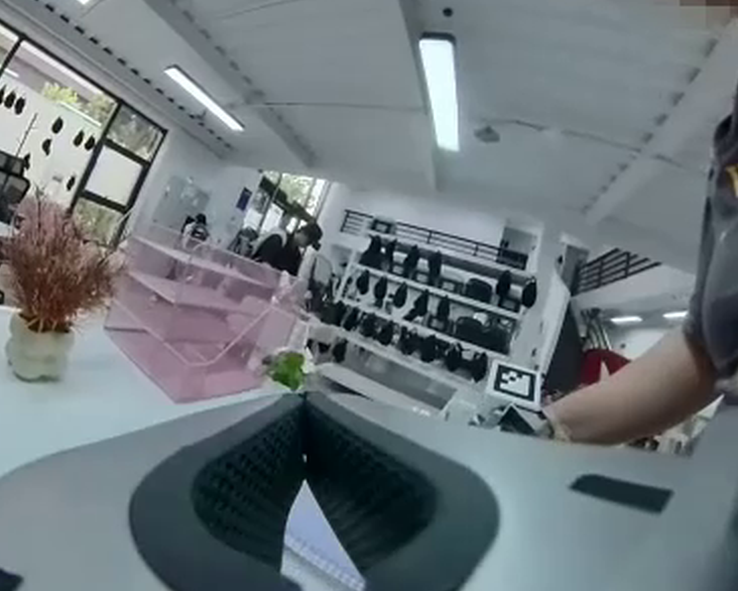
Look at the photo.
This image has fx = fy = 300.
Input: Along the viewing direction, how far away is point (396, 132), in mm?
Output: From the viewpoint of this photo, point (396, 132) is 3049 millimeters away.
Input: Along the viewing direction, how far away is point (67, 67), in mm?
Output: From the viewpoint of this photo, point (67, 67) is 2002 millimeters away.
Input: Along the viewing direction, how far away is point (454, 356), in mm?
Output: From the viewpoint of this photo, point (454, 356) is 3160 millimeters away.
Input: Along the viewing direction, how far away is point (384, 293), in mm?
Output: From the viewpoint of this photo, point (384, 293) is 3385 millimeters away.
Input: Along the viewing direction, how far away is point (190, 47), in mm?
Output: From the viewpoint of this photo, point (190, 47) is 1893 millimeters away.
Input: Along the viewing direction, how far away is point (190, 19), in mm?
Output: From the viewpoint of this photo, point (190, 19) is 1718 millimeters away.
